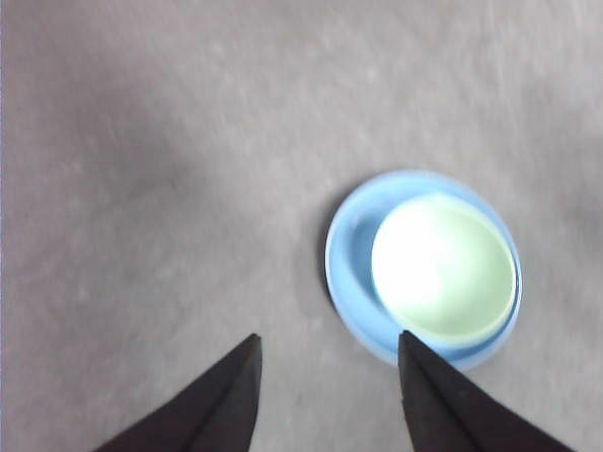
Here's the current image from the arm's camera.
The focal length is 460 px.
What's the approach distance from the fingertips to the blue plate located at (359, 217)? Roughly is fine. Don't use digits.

three hundred forty millimetres

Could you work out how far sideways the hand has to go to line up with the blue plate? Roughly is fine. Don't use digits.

twenty-seven millimetres to the right

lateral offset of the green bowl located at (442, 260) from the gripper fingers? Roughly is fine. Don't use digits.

one hundred fourteen millimetres to the right

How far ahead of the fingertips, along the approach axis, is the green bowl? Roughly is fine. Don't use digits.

three hundred thirty-five millimetres

